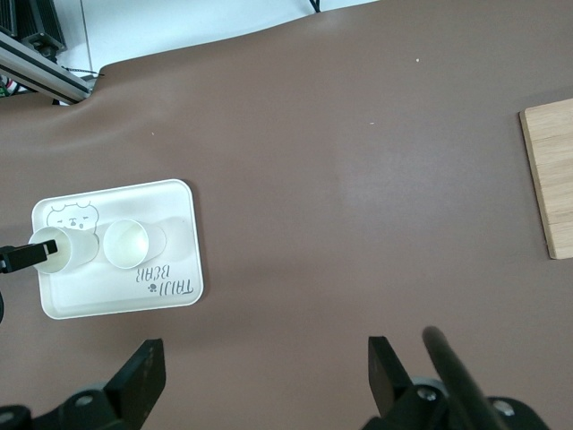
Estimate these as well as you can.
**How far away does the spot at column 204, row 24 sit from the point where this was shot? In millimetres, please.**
about 615 mm

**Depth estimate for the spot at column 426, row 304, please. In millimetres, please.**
about 561 mm

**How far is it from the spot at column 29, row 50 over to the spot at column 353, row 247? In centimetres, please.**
about 57.4 cm

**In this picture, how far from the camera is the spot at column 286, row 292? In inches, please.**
about 23.1 in

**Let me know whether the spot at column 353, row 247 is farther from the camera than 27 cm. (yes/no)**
yes

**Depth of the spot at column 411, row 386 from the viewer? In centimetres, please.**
about 10.7 cm

